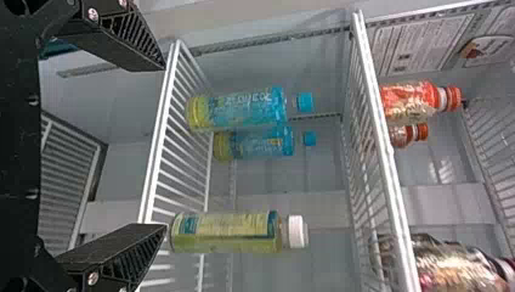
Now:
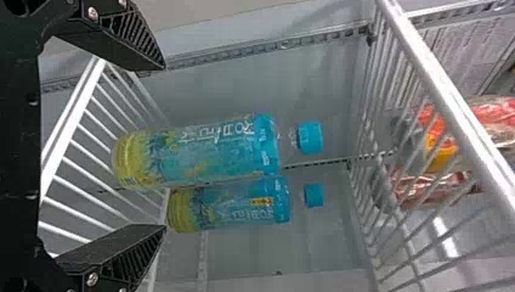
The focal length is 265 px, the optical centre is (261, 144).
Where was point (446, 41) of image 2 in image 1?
[408, 34]
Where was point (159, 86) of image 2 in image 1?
[207, 63]
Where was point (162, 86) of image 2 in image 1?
[208, 62]
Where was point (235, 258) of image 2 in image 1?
[255, 182]
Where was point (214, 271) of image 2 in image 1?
[240, 189]
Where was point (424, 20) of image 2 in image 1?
[389, 22]
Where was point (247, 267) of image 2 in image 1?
[263, 187]
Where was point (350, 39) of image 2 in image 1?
[338, 33]
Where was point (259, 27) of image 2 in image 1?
[276, 26]
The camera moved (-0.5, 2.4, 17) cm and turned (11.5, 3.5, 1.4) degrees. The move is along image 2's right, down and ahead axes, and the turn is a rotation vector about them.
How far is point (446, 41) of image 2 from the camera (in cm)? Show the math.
Same point in image 1: (408, 34)
Lens distortion: small
Corrected for the turn = (408, 34) rotated by (-11.5, -3.5, -1.4) degrees = (378, 92)
Parallax in x = 378 - 446 = -68 px
Pixels from centre = 378 - 261 = 117 px
Depth = (focal length · move right - pixels from centre · move ahead) / parallax = (265 · (-0.5) - 117 · 17) / (-68) = (-132.5 - 1989) / (-68) = -2121.5 / (-68) = 31.2 cm
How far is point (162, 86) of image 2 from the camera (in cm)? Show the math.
Same point in image 1: (208, 62)
Lens distortion: small
Corrected for the turn = (208, 62) rotated by (-11.5, -3.5, -1.4) degrees = (192, 118)
Parallax in y = 118 - 86 = 32 px
Pixels from centre = 118 - 144 = -26 px
Depth = (focal length · move down - pixels from centre · move ahead) / parallax = (265 · 2.4 - (-26) · 17) / 32 = (636 - (-442)) / 32 = 1078 / 32 = 33.7 cm
